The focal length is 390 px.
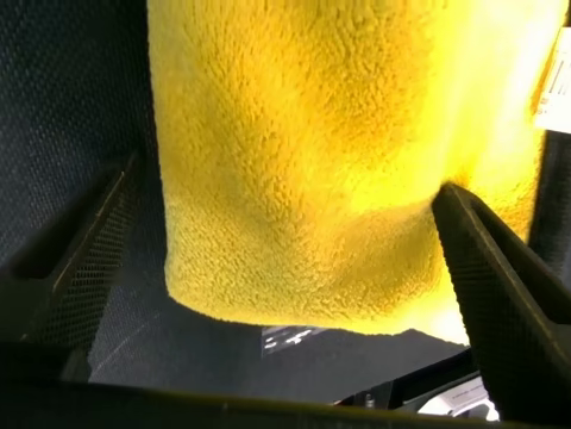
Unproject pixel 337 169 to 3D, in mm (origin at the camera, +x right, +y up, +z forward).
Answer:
(14, 12, 106)

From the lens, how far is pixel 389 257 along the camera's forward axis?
126 mm

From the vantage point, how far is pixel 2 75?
0.087 m

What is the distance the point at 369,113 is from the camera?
0.329 ft

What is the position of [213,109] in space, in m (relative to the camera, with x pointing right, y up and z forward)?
(-0.018, 0.026, 0.092)

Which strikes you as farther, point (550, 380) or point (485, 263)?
point (485, 263)

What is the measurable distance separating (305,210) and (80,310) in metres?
0.062

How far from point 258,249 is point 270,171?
25 millimetres

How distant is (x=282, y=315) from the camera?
12.5 cm

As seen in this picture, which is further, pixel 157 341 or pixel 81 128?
pixel 157 341

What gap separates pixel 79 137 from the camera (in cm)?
10.3

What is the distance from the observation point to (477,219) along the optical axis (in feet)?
0.340

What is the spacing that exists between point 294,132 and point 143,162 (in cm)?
4.9

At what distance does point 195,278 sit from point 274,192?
0.122ft

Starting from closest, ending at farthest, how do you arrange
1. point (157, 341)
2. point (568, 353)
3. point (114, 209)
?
point (568, 353) → point (114, 209) → point (157, 341)

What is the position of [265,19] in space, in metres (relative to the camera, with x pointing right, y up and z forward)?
(-0.004, 0.043, 0.085)

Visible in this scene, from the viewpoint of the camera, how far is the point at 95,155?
10.8 centimetres

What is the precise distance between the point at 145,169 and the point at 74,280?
0.053m

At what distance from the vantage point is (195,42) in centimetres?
8.5

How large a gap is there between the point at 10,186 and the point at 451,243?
124 mm

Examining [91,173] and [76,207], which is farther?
[91,173]

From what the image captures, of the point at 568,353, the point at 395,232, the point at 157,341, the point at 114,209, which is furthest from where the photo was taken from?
the point at 157,341

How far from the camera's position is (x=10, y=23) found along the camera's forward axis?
0.271 feet
